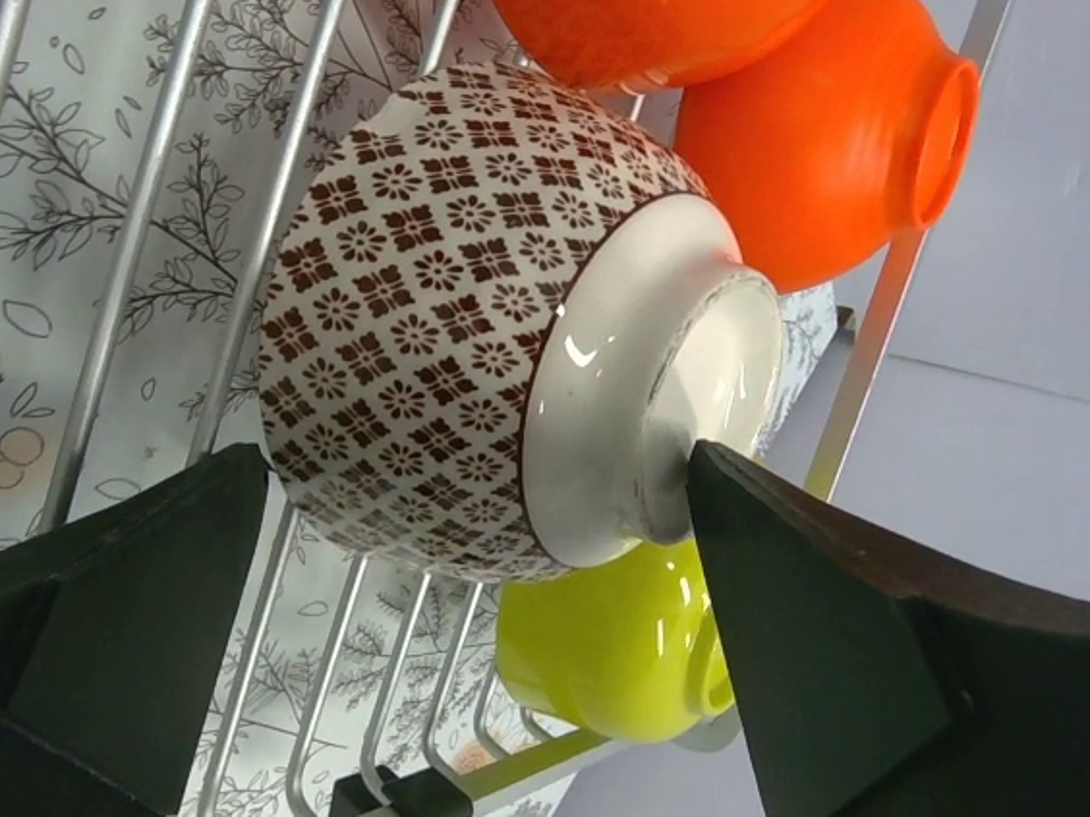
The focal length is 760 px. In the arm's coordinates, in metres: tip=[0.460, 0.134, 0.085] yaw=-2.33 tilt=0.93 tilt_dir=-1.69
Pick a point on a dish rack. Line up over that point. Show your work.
Dish rack: at (493, 787)
Going straight down, the gripper lands at: (473, 459)
Error right in the picture ≈ 0.014 m
Error up in the picture ≈ -0.109 m
Picture right, in the arm's axes = (cos(yaw), sin(yaw)) = (cos(-2.33), sin(-2.33)) = (-0.688, -0.725)
Picture up, in the arm's axes = (-sin(yaw), cos(yaw)) = (0.725, -0.688)
Move = error right × picture right + error up × picture up = 0.014 × (-0.688, -0.725) + (-0.109) × (0.725, -0.688) = (-0.089, 0.065) m
Goal = tip + move = (0.460, 0.134) + (-0.089, 0.065) = (0.371, 0.199) m
Distance to move = √((-0.089)² + 0.065²) = 0.110 m
Lined up to begin with (within 0.02 m)? 0.110 ≥ 0.02, so no
